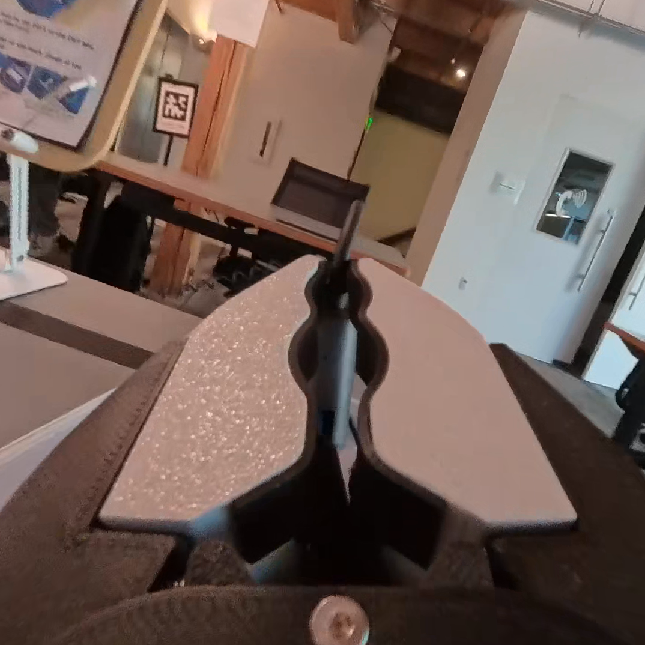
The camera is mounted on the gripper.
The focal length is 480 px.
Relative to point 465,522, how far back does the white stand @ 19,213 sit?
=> 464 millimetres.
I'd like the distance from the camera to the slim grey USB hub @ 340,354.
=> 136 millimetres.
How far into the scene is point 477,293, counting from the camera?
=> 4691 millimetres.
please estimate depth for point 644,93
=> 4084 millimetres.
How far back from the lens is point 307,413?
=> 80 millimetres.
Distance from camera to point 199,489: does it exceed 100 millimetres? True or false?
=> False.
